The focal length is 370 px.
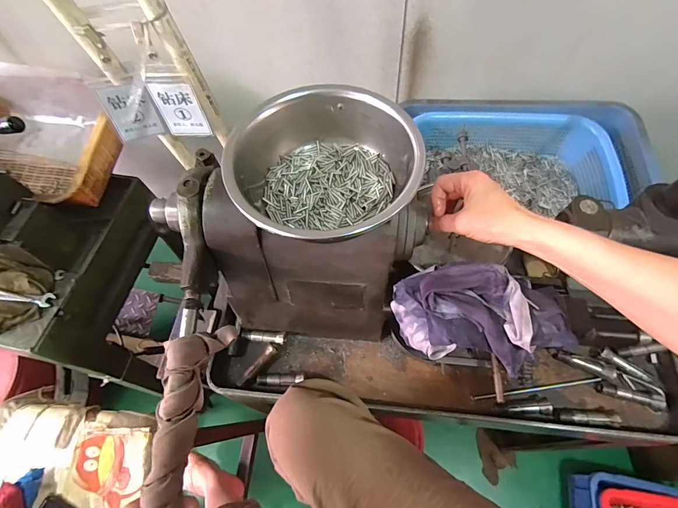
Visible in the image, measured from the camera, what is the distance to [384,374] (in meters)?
0.575

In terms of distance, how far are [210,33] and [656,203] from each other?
2.566ft

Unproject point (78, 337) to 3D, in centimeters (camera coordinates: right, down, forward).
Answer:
(-47.7, 15.3, 67.5)

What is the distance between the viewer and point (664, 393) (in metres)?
0.519

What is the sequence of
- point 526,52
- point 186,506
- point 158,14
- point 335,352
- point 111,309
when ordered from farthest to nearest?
point 111,309
point 526,52
point 335,352
point 158,14
point 186,506

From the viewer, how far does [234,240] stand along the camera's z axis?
0.399 m

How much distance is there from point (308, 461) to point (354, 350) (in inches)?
8.35

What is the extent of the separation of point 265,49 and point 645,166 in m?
0.718

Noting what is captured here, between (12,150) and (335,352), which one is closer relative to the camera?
(335,352)

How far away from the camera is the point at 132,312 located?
1.264m

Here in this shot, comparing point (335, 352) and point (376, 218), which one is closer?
point (376, 218)

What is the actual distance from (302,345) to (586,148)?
1.966 feet

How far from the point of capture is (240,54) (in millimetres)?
763

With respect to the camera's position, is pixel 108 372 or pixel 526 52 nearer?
pixel 526 52

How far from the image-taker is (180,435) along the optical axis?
1.104 feet

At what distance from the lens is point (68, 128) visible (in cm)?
79.1

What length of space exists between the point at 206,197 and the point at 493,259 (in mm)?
350

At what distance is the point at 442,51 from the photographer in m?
0.698

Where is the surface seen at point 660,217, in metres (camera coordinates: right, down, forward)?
(0.337, -0.039, 0.385)

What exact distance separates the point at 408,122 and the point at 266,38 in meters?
0.534

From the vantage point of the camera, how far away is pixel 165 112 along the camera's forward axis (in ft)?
1.694

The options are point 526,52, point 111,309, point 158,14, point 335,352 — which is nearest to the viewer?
point 158,14

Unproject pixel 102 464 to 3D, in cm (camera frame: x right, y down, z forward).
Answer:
(-34.5, 30.7, 53.8)
